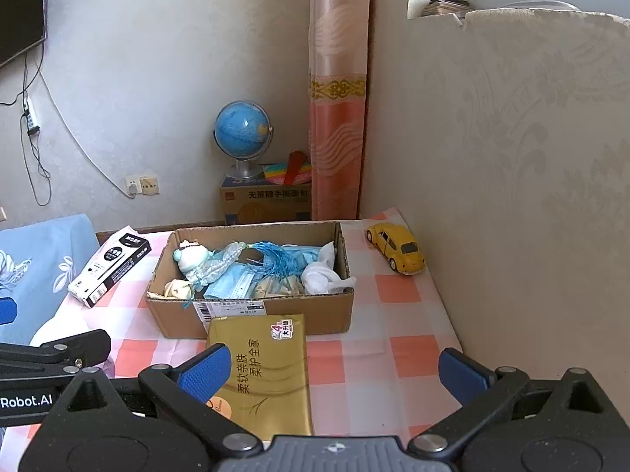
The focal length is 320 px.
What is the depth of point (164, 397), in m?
0.066
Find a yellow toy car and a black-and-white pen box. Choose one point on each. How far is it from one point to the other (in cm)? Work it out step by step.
Yellow toy car: at (397, 248), depth ≈ 44.5 cm
Black-and-white pen box: at (109, 271), depth ≈ 40.5 cm
Gap across the image ≈ 43.5 cm
Depth gap = 44.5 - 40.5 = 4.0 cm
Distance = √(gap across the image² + depth gap²) = √(43.5² + 4.0²) = 43.7 cm
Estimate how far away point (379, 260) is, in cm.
47.5
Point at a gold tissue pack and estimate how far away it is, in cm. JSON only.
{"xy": [265, 367], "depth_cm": 25.9}
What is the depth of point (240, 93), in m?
1.056
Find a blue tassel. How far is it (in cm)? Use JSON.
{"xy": [278, 258], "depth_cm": 39.5}
